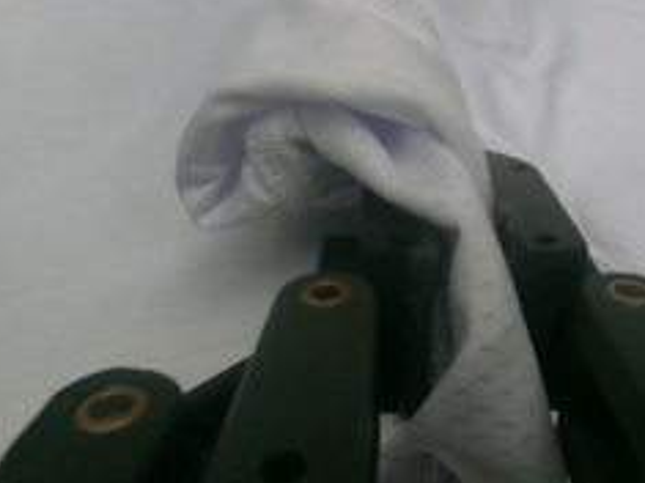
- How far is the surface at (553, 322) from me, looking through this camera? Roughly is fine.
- About 8 cm from the camera.
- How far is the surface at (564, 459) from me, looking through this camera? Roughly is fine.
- About 8 cm from the camera.
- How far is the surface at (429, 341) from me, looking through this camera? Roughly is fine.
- About 8 cm from the camera.
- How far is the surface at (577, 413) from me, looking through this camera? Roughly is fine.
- About 7 cm from the camera.
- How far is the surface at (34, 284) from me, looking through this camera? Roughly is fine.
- About 11 cm from the camera.
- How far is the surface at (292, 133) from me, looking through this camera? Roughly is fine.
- About 9 cm from the camera.
